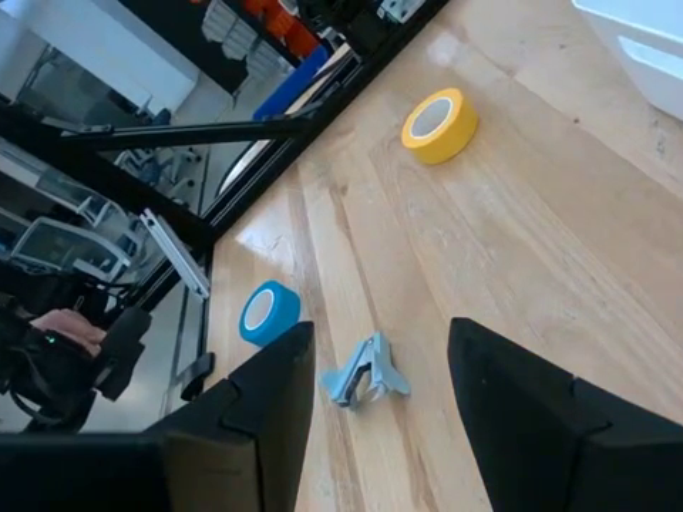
9 cm forward along the gripper axis — would that still leave it short of the pale blue staple remover at x=370, y=360? Return a boolean.
Answer:
True
on the wrist cam picture how far up or down is the pale blue staple remover at x=370, y=360 from where the fingers aim
Use cm. Digits only. Count down as positive.
Answer:
+11.4
